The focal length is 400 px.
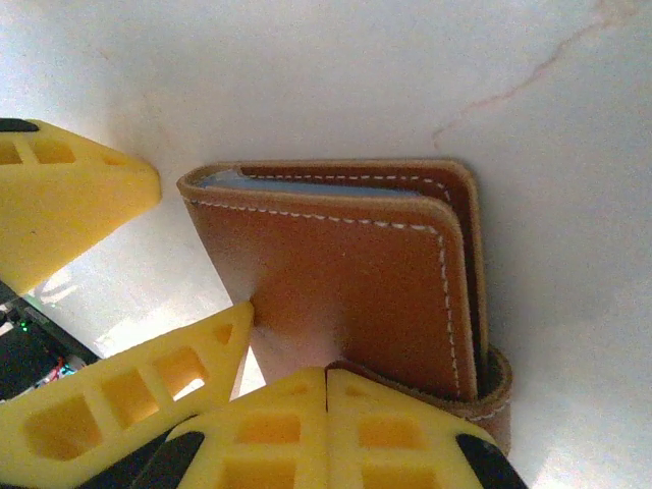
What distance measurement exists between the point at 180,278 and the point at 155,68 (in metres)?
0.086

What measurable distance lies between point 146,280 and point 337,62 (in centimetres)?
15.2

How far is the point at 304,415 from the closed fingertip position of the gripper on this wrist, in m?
0.025

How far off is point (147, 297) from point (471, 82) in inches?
7.26

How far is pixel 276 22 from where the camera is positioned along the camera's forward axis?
75mm

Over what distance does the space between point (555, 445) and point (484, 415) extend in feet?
0.109

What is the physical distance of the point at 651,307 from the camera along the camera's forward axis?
0.206ft

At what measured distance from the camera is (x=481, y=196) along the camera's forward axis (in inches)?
2.74

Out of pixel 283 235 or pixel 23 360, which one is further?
pixel 23 360

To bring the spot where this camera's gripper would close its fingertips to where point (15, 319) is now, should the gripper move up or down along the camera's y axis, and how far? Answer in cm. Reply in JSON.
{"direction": "down", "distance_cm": 4.6}

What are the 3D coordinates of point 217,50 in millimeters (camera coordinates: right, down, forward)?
(-23, -42, 87)

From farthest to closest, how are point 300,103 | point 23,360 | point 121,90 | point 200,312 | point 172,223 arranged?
point 23,360, point 200,312, point 172,223, point 121,90, point 300,103

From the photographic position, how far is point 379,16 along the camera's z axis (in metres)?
0.064

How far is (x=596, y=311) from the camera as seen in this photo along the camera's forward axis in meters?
0.068

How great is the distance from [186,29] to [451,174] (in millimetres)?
67

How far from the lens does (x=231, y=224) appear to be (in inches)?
3.60

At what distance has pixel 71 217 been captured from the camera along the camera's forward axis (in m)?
0.121

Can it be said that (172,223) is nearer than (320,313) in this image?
No

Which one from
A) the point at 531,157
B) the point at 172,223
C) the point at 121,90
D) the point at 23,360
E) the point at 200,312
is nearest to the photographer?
the point at 531,157

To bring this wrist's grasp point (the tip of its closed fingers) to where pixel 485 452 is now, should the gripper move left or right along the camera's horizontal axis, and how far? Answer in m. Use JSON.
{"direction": "right", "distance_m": 0.022}

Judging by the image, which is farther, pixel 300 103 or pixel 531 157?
pixel 300 103

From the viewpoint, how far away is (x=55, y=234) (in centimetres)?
12.3

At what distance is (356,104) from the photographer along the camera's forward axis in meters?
0.074

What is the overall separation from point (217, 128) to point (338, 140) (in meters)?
0.037

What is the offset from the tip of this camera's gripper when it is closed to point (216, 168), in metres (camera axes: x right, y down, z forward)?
(-0.029, -0.053, 0.010)

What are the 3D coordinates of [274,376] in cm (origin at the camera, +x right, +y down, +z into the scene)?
(-1.6, 4.2, 12.8)

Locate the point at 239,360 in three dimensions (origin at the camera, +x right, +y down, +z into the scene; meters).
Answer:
(-0.020, 0.028, 0.096)
